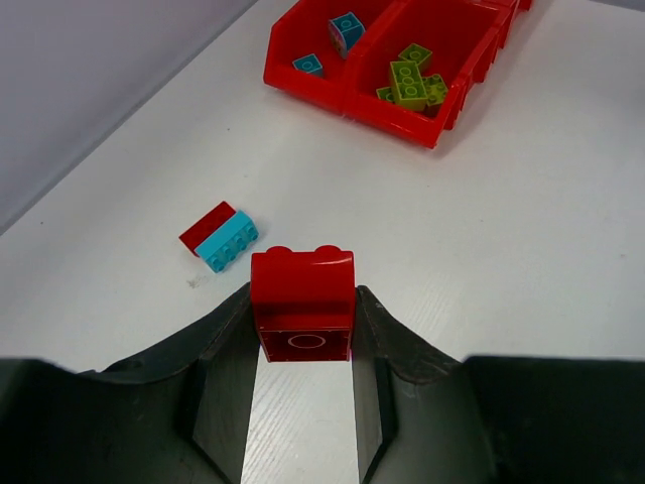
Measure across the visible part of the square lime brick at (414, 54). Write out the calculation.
True size ≈ 3.8 cm
Edge pixels: (405, 49), (430, 63)
Apparent size = √((430 - 405)² + (63 - 49)²) = 29 px
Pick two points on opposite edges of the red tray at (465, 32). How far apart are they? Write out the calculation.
True size ≈ 27.1 cm
Edge pixels: (264, 74), (486, 74)
Apparent size = 486 - 264 = 222 px
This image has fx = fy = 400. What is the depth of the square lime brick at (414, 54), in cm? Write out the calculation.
Distance = focal length · true size / apparent size = 400 · 3.8 / 29 = 52.4 cm
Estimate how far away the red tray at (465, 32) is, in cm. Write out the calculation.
Distance = focal length · true size / apparent size = 400 · 27.1 / 222 = 48.8 cm
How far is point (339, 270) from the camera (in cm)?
11.6
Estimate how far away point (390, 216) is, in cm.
42.0
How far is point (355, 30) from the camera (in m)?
0.503
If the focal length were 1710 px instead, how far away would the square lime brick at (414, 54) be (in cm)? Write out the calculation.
Distance = focal length · true size / apparent size = 1710 · 3.8 / 29 = 224.1 cm
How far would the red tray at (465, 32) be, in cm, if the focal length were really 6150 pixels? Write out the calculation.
Distance = focal length · true size / apparent size = 6150 · 27.1 / 222 = 750.7 cm
